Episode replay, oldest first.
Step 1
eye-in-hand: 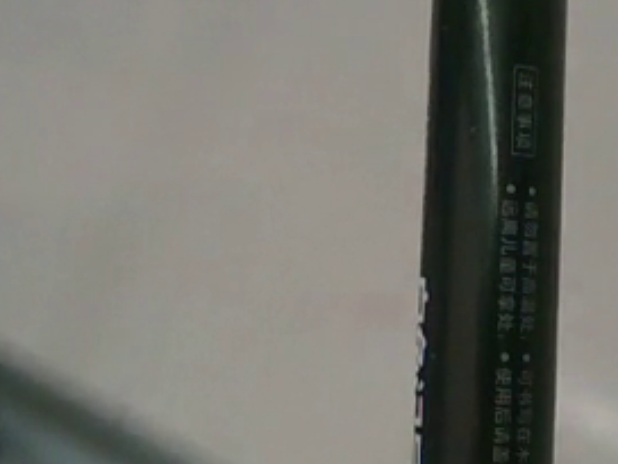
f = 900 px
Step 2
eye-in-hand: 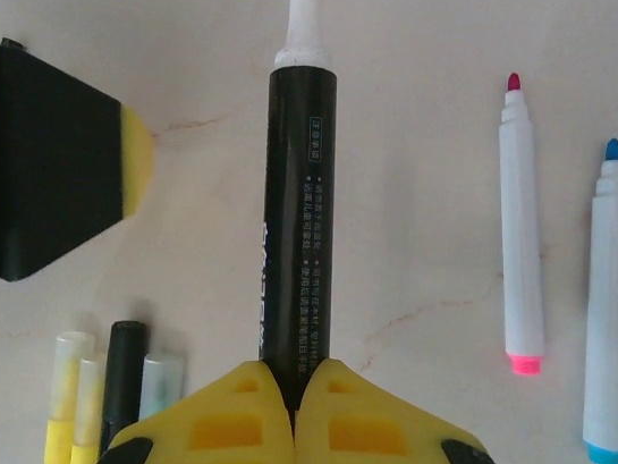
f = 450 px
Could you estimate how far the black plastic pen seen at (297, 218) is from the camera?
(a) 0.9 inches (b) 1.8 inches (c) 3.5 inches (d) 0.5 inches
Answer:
c
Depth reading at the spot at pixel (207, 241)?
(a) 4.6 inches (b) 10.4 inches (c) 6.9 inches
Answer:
c
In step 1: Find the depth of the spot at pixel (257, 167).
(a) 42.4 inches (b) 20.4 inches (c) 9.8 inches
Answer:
c
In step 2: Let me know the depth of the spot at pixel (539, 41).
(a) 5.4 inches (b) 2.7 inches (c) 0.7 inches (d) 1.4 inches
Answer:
a
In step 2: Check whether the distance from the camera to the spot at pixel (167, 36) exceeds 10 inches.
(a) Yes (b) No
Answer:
b
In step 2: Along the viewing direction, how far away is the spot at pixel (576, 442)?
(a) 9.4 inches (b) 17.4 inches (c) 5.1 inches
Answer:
c
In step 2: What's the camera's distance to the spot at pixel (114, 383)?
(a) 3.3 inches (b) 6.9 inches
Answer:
b
